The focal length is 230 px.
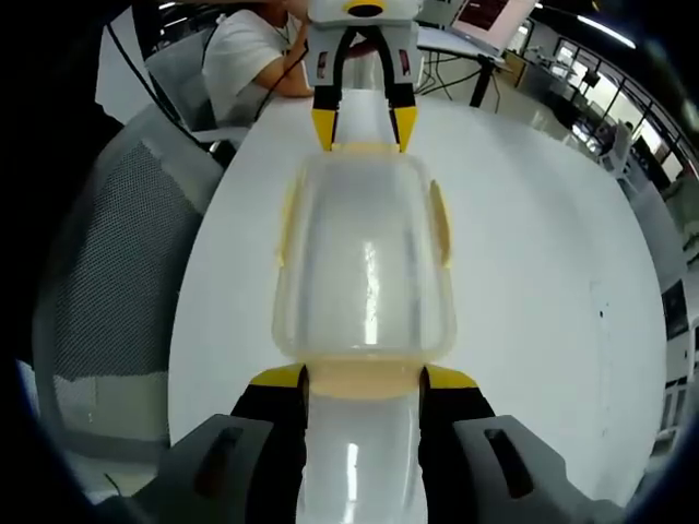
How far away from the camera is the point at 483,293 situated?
21.8 centimetres

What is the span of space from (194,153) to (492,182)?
443 millimetres

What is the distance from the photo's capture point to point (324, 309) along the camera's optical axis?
0.548 ft

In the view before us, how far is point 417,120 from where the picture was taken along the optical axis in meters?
0.351

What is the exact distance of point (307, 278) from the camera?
17.7cm

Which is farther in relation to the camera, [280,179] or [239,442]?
[280,179]

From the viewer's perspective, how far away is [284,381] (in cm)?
8.5

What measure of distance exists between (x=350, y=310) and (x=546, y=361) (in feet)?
0.779

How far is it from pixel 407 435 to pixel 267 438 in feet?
0.544

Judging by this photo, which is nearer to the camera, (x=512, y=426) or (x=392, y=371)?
(x=512, y=426)

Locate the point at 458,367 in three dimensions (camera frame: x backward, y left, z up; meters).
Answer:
(-0.187, -0.094, -0.095)

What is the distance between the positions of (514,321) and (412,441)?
0.532 ft

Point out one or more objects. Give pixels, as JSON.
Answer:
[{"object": "container", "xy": [363, 268]}, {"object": "white shirt", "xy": [246, 60]}]

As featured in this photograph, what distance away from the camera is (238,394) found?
0.171m

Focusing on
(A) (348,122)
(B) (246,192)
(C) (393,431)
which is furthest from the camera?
(A) (348,122)

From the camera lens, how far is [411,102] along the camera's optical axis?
0.507ft

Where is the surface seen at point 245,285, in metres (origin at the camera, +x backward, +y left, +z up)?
(-0.216, 0.115, -0.020)

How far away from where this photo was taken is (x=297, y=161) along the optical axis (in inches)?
11.50
